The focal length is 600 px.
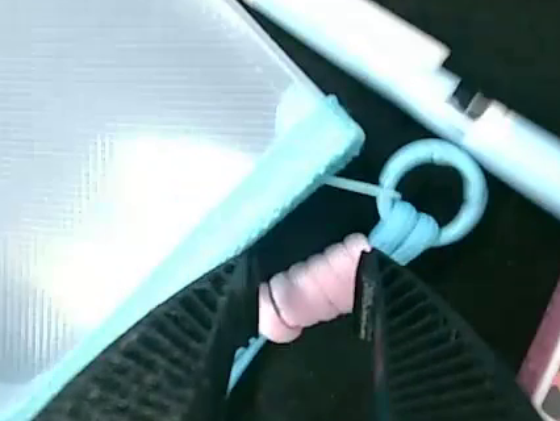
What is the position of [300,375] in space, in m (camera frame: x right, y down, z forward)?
(0.005, 0.042, 0.152)

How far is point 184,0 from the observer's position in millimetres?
149

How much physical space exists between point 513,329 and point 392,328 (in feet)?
0.164

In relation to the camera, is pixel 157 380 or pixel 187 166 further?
pixel 187 166

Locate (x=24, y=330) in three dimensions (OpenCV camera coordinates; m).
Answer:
(-0.070, 0.033, 0.166)

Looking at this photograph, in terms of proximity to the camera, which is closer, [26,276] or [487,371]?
[487,371]

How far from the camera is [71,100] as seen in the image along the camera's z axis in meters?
0.158

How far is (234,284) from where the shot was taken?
124 millimetres

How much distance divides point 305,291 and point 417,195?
0.036 meters

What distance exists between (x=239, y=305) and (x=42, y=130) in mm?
78

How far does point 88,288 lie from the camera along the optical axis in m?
0.162

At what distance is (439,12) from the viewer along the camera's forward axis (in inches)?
5.32

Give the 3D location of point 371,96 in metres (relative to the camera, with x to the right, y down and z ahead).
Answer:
(0.022, -0.028, 0.144)

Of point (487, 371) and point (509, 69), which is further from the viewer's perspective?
point (509, 69)

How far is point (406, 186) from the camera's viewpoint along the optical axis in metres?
0.143

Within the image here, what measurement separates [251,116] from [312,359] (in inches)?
2.47

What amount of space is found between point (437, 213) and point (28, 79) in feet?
0.366

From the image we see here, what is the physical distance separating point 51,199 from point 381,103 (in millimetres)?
91

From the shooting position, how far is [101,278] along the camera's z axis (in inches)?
6.33

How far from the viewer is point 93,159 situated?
0.519 feet

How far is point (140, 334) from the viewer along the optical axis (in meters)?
0.108
